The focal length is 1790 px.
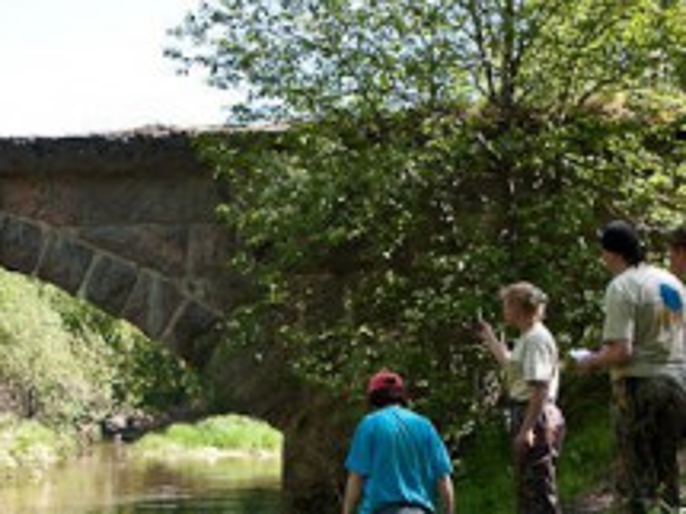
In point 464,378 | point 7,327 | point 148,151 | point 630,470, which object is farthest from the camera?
point 7,327

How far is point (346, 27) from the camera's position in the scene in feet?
39.3

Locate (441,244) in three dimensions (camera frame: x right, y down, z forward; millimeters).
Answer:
(642, -83, 12016)

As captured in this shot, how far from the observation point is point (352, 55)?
12.0 m

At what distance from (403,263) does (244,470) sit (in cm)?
1895

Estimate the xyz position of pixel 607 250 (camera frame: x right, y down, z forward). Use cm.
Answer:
(104, -2, 736)

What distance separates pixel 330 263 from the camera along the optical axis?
1238cm

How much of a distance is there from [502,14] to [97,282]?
415 centimetres

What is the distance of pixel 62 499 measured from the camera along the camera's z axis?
24795mm

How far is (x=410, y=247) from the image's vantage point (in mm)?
12210

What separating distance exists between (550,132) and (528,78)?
0.75 meters

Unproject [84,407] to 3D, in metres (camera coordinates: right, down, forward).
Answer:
(-5.92, 3.46, 40.87)

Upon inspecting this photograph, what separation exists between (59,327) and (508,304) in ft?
112

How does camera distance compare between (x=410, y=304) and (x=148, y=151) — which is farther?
(x=148, y=151)

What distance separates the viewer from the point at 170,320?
14104mm

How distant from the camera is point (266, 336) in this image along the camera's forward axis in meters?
12.9

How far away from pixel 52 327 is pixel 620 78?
29950mm

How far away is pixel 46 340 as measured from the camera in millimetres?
39268

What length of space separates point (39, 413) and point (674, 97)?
28888 mm

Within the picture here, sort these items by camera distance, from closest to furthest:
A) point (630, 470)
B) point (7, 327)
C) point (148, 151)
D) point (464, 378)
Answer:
point (630, 470) < point (464, 378) < point (148, 151) < point (7, 327)

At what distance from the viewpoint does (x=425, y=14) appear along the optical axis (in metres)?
11.9

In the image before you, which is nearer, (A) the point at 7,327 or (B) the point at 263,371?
(B) the point at 263,371

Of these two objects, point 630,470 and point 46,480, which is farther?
point 46,480
